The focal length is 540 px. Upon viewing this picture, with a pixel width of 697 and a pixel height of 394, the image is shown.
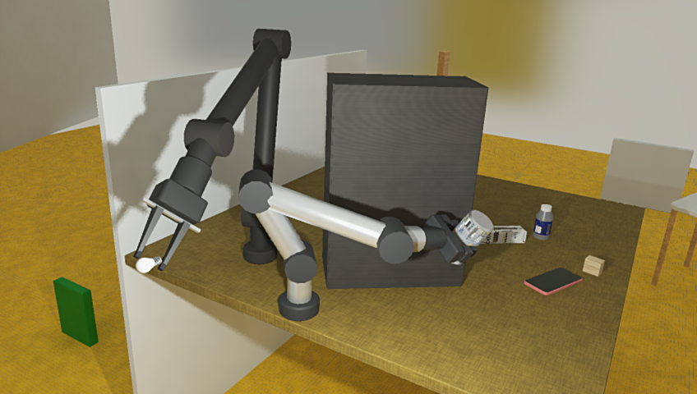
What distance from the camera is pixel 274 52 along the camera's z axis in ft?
4.306

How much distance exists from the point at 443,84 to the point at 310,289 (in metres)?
0.542

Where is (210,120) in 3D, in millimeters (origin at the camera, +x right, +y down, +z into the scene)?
(-275, -154, 1086)

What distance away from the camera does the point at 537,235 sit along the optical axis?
1.655 metres

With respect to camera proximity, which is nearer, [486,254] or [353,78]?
[353,78]

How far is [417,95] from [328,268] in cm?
46.0

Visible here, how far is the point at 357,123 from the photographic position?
1187mm

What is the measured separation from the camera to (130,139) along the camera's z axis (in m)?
1.385

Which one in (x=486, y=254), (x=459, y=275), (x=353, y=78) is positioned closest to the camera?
(x=353, y=78)

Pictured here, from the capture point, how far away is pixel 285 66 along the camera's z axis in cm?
187.3

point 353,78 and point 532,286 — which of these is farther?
point 532,286

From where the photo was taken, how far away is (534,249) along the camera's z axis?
5.216 ft

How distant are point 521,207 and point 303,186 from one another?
0.782m

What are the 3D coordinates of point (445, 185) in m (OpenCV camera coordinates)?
(0.227, -0.028, 1.264)

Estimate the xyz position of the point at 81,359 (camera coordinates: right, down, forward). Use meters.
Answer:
(-1.042, 0.638, 2.120)

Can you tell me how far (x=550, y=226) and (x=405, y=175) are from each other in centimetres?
63.8

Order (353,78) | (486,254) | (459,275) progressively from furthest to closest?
(486,254) > (459,275) > (353,78)

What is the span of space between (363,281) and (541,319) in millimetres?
421

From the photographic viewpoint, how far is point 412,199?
1.267m

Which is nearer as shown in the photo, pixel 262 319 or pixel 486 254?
pixel 262 319

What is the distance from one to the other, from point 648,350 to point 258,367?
1.654 metres

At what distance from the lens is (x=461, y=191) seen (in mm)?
1274

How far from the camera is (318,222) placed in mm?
1080
